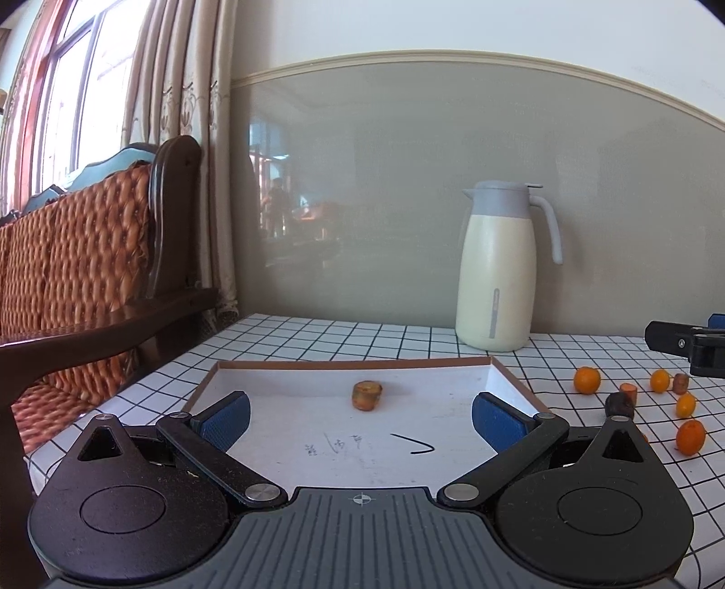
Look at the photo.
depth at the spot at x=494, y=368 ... 0.38 m
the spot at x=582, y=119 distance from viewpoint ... 0.49 m
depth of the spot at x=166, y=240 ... 0.58 m
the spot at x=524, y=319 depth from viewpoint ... 0.51 m
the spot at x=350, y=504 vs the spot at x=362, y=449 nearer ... the spot at x=350, y=504
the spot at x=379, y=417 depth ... 0.35 m
